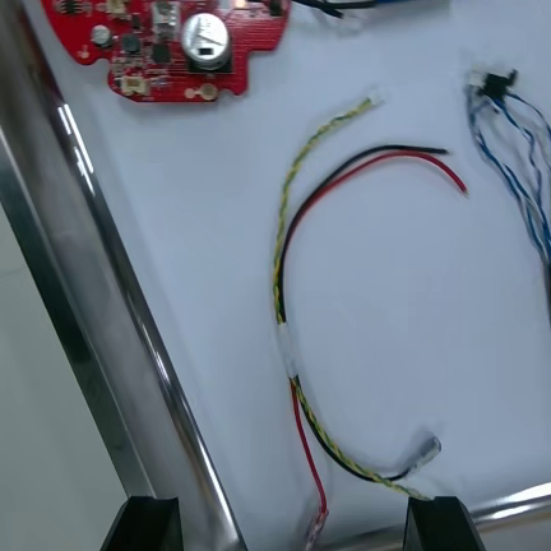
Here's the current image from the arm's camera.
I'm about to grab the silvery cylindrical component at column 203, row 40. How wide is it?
0.016 meters
